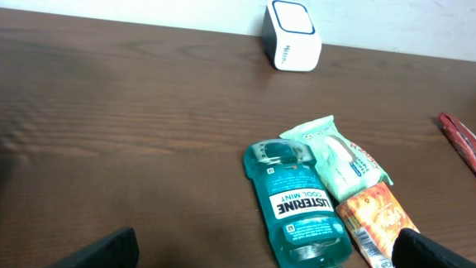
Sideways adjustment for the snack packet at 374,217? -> Roughly 3.9 inches right.
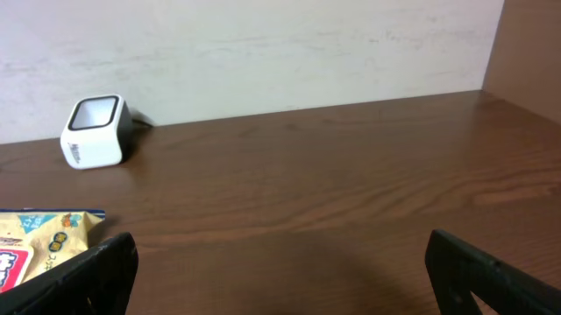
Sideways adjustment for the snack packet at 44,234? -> Roughly 9.2 inches left.
